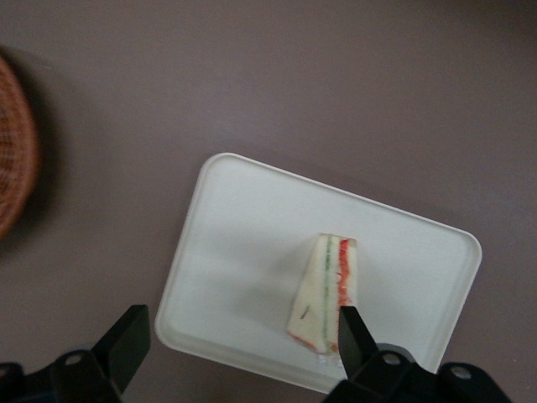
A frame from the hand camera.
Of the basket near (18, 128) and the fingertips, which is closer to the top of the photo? the basket near (18, 128)
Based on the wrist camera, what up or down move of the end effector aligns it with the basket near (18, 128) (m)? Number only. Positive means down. -0.104
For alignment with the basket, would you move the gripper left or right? left
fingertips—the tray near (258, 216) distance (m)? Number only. 0.257
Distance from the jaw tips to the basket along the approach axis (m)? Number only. 0.209
